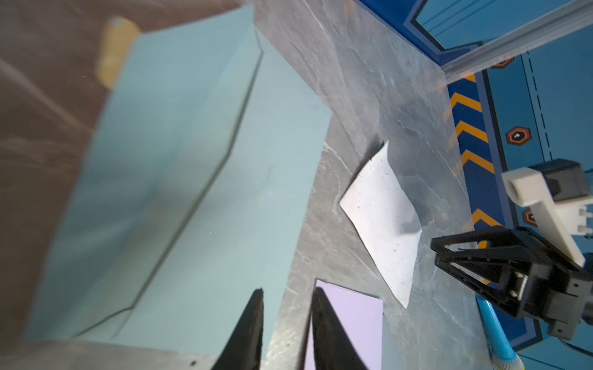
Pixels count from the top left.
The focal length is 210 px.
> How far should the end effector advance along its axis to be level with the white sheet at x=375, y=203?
0.159 m
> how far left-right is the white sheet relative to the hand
right by 0.108 m
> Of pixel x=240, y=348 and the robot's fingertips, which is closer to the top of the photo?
the robot's fingertips
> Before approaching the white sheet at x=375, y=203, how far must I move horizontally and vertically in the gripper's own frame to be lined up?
right by 0.108 m, down by 0.053 m
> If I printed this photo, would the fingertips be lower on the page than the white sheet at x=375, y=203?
yes
